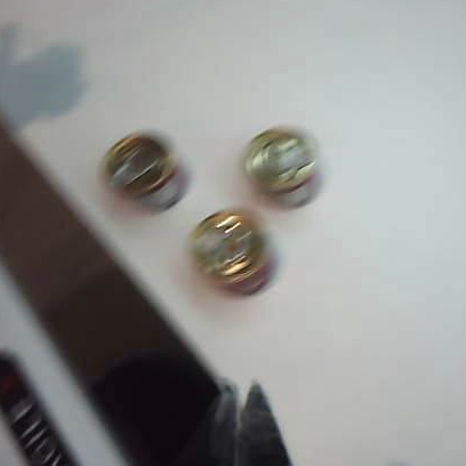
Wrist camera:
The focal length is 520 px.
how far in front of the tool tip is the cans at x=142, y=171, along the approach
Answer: 28 cm
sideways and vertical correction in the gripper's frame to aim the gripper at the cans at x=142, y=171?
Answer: Left 11 cm, then down 11 cm
